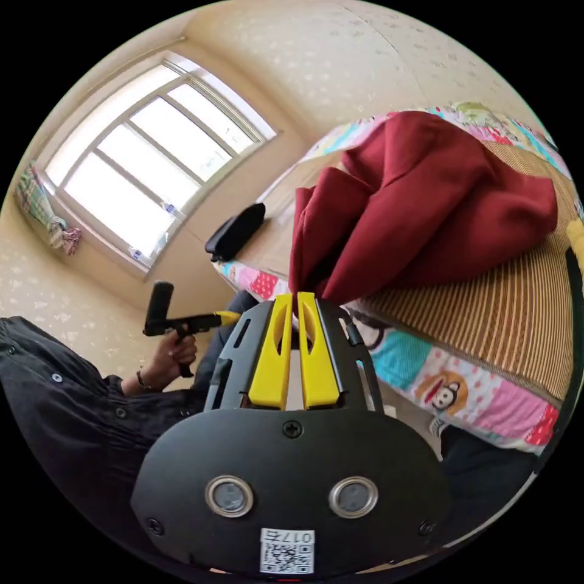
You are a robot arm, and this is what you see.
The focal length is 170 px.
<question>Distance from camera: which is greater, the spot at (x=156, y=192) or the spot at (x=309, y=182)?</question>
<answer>spot at (x=156, y=192)</answer>
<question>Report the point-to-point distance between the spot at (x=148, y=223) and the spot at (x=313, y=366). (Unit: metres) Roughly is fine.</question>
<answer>2.1</answer>
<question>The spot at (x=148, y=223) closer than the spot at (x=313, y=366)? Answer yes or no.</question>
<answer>No.</answer>
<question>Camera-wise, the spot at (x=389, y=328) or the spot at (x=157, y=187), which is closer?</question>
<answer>spot at (x=389, y=328)</answer>
